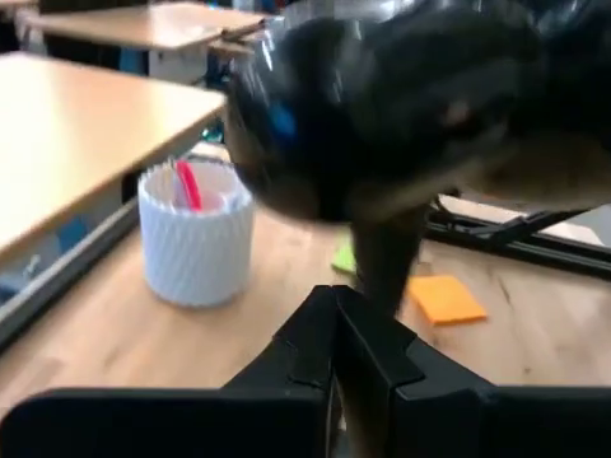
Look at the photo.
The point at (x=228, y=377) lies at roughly 369 millimetres from the camera.
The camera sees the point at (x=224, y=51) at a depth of 1867 millimetres.
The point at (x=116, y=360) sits 364 millimetres from the camera.
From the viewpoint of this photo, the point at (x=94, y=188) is 635 millimetres away.
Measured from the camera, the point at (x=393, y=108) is 101 millimetres away.
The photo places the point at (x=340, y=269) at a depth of 527 millimetres.
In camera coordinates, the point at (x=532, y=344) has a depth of 468 millimetres.
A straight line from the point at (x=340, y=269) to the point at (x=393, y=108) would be 434 millimetres long.
